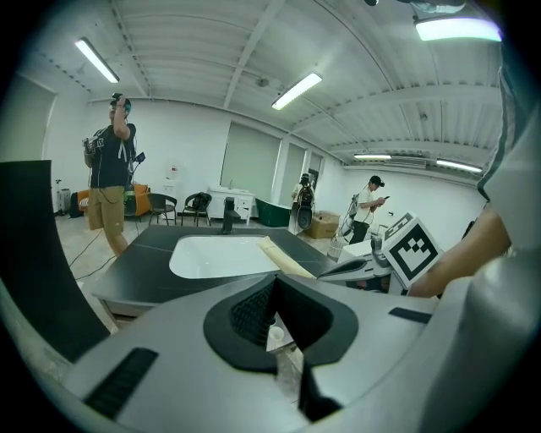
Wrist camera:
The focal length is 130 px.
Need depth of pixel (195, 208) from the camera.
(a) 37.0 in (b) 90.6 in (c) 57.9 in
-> (b) 90.6 in
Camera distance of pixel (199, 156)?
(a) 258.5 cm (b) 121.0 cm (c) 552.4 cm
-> (a) 258.5 cm
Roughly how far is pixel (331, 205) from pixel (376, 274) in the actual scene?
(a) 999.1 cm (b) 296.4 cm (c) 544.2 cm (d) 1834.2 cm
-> (c) 544.2 cm
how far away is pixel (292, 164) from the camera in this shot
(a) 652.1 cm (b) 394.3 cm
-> (b) 394.3 cm
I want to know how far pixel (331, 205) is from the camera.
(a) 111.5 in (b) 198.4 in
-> (b) 198.4 in
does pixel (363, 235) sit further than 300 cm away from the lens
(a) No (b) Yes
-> (a) No
